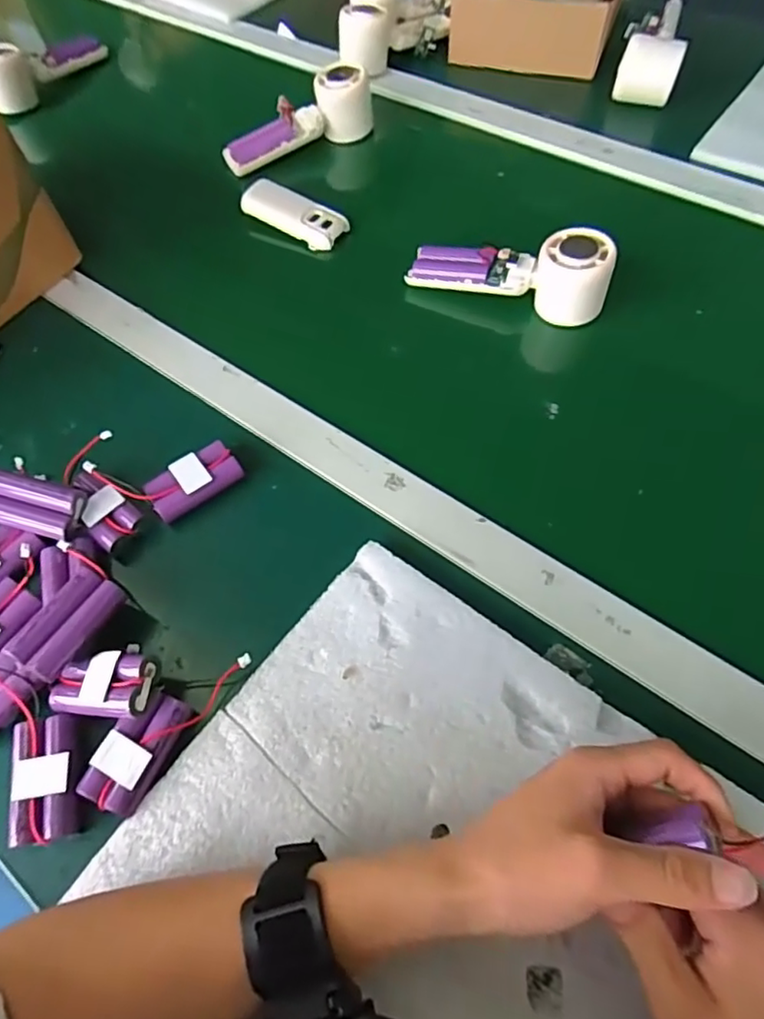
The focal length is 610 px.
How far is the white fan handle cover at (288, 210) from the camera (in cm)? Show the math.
Opposite edges: (247, 189), (338, 239)
Physical span ≈ 10.0 cm
Span in pixels = √((338 − 247)² + (239 − 189)²) = 104 px
Distance from the camera = focal length × physical span / span in pixels = 610 × 10.0 / 104 = 58.7 cm
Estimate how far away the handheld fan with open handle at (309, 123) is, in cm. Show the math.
Opposite edges: (223, 149), (372, 102)
Physical span ≈ 16.6 cm
Span in pixels = √((372 − 223)² + (149 − 102)²) = 156 px
Distance from the camera = focal length × physical span / span in pixels = 610 × 16.6 / 156 = 64.9 cm
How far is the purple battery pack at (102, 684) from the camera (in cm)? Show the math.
Opposite edges: (53, 682), (152, 692)
Physical span ≈ 5.8 cm
Span in pixels = √((152 − 53)² + (692 − 682)²) = 100 px
Distance from the camera = focal length × physical span / span in pixels = 610 × 5.8 / 100 = 35.4 cm
